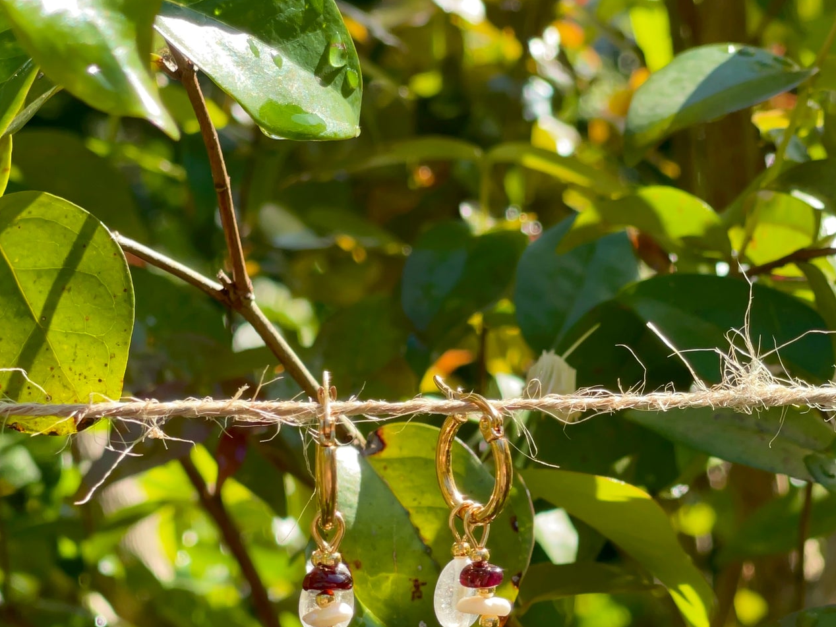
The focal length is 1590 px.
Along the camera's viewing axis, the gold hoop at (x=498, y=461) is 193 mm out.
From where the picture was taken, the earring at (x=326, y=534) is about 195 mm away.
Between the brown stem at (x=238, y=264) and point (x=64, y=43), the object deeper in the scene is the brown stem at (x=238, y=264).
